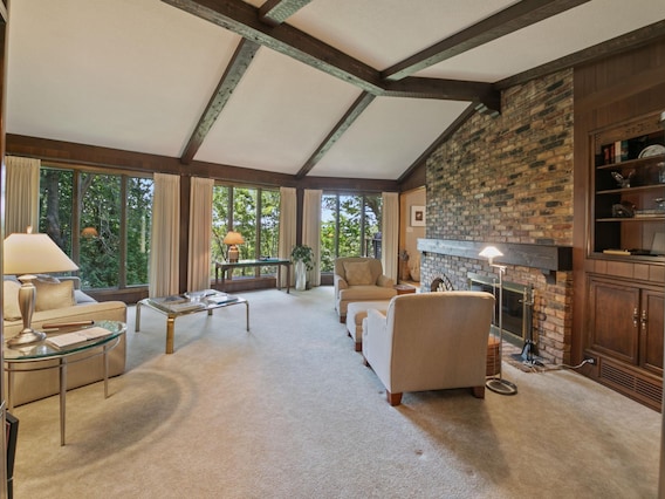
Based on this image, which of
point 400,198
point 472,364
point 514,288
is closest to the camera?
point 472,364

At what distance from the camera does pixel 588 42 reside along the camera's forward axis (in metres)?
2.77

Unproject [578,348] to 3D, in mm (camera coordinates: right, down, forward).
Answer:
(2298, 923, 2977)

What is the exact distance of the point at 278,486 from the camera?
62.5 inches

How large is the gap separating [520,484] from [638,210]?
8.16 ft

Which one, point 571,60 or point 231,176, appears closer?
point 571,60

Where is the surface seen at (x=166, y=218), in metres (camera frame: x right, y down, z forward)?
(-2.85, -0.53, 5.42)

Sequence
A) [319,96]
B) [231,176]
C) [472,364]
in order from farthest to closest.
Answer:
[231,176]
[319,96]
[472,364]

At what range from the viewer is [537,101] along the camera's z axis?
11.3 ft

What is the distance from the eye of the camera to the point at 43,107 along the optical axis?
388cm

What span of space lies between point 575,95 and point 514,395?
2780 millimetres

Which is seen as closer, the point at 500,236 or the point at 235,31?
the point at 235,31

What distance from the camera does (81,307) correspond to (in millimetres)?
2564

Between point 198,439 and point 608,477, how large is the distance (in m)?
2.28

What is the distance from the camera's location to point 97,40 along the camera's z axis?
311 cm

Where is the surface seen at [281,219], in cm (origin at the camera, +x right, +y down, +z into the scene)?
(-110, -64, 683)

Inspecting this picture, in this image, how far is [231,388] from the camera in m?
2.56

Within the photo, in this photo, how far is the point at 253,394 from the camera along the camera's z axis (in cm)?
248

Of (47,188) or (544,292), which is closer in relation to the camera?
(544,292)

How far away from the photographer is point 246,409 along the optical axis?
227 cm

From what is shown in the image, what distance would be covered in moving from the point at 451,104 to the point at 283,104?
2475 millimetres

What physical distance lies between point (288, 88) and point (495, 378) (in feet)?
13.5

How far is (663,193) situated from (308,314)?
404 centimetres
